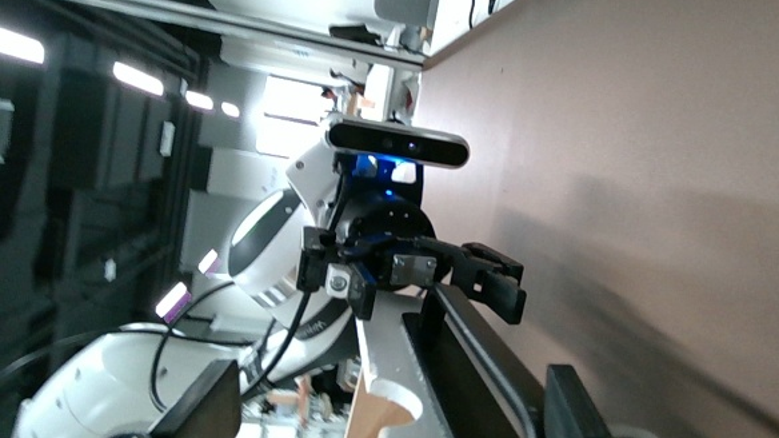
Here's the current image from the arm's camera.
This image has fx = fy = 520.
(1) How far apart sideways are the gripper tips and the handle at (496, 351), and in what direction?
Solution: That's 1.4 inches to the right.
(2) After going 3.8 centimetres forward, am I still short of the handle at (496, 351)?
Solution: No.
